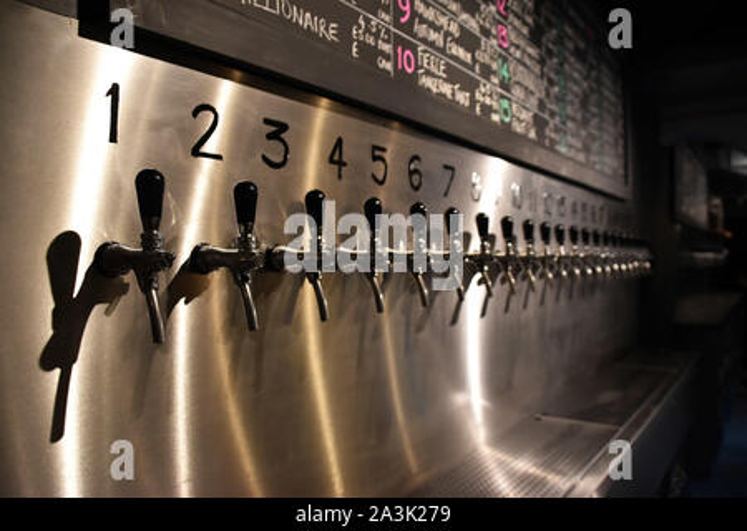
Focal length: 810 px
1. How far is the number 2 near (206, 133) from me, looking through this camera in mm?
1200 mm
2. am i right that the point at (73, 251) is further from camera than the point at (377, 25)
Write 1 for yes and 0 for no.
0
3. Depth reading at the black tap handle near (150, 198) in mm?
1036 mm
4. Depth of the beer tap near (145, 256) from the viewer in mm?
1030 mm
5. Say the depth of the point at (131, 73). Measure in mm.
1104 mm
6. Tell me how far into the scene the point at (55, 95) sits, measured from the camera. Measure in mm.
1023 mm
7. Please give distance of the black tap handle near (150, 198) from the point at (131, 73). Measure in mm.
194 mm
